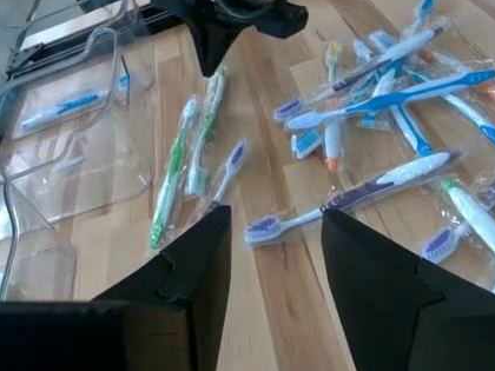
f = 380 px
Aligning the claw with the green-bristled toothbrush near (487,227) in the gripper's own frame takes 148 millimetres to the right and 68 millimetres down.
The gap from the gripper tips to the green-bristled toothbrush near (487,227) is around 204 millimetres.
